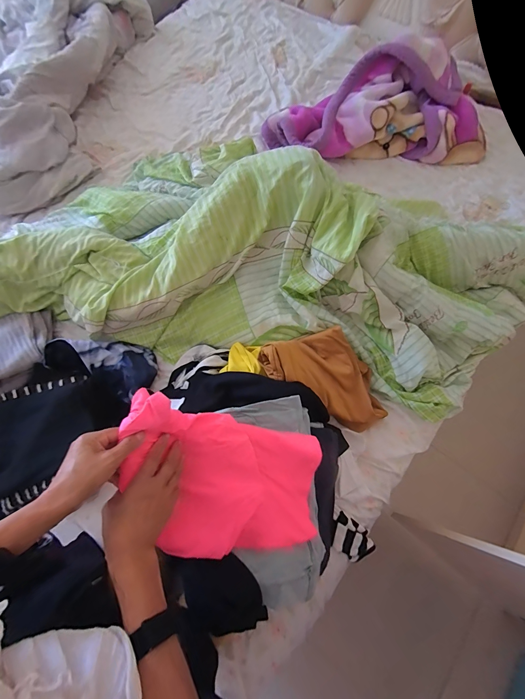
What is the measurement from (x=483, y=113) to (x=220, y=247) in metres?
1.14

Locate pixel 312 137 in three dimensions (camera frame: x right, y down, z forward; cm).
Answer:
(16.1, -67.8, 98.1)

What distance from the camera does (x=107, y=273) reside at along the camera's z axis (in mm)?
744

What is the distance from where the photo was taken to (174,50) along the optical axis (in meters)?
1.23

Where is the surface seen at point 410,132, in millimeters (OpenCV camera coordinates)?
(482, -708, 999)

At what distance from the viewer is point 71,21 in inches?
43.00

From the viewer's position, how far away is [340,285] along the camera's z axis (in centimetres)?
71.9

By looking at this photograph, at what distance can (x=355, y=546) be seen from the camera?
25.04 inches

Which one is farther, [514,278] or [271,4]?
[271,4]

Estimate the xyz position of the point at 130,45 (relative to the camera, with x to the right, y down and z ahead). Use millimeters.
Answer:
(-523, -1205, 1215)

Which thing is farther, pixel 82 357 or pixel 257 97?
pixel 257 97

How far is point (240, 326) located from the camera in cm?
76.0

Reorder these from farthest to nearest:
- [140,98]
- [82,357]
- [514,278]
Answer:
[140,98] → [514,278] → [82,357]

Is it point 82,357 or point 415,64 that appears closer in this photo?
point 82,357

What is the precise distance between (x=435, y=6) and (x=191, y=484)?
175.4 centimetres

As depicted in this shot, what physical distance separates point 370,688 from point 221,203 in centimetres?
164.7

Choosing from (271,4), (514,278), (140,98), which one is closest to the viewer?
(514,278)

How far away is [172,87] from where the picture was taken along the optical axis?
1.16m

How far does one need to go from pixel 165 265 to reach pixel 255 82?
984 mm

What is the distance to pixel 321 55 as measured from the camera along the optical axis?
1.23 m

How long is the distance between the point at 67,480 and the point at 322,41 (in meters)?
1.75

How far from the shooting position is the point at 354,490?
665mm

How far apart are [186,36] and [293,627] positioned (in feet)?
6.59
